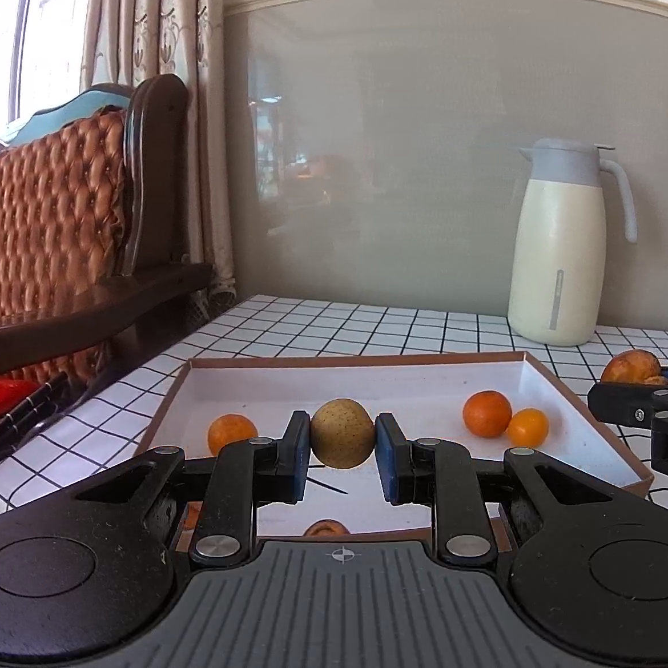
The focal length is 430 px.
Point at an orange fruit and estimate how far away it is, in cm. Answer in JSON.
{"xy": [487, 411], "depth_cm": 33.4}
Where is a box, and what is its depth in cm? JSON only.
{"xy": [424, 390], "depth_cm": 40.6}
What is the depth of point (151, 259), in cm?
64.0
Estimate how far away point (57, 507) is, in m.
0.061
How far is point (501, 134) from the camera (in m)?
0.592
